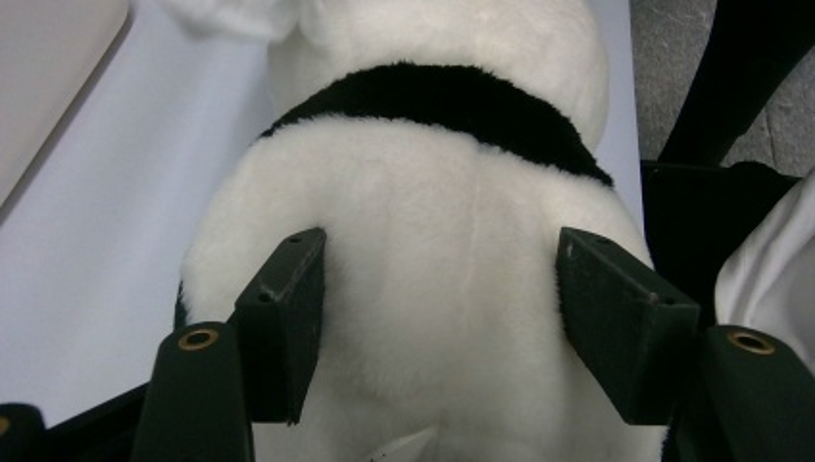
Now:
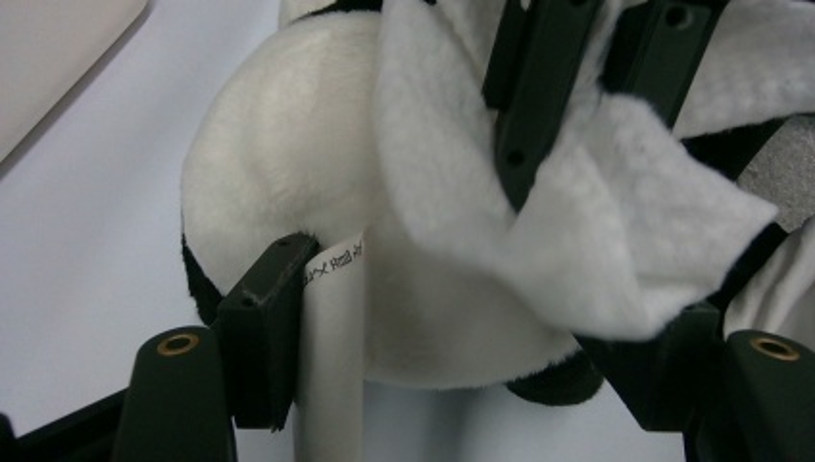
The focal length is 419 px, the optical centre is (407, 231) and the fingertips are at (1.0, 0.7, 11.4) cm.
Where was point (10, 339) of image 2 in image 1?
[37, 343]
